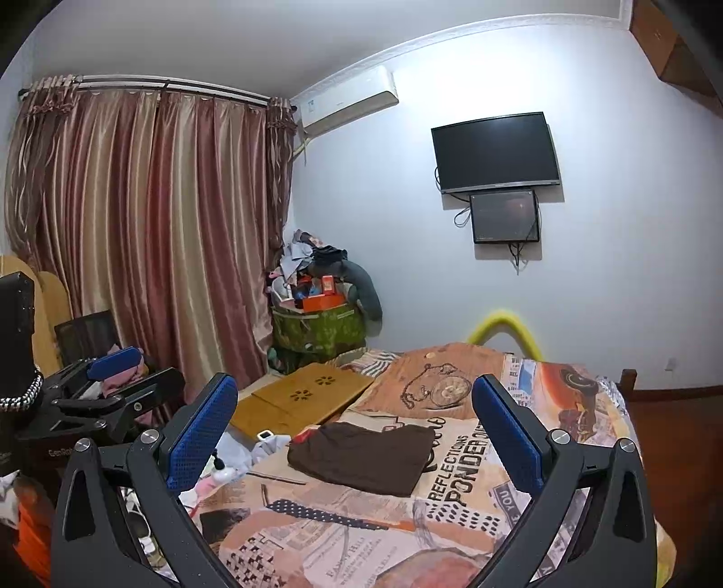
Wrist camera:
more distant of the spot at column 219, row 408 / the spot at column 589, row 328: spot at column 589, row 328
distance camera to the spot at column 111, row 292 (centimeters): 119
estimated 3D distance, the spot at column 390, row 184 to the spot at column 219, row 408 (centimeters): 190
the spot at column 462, row 285 depth from viewpoint (centimeters): 162
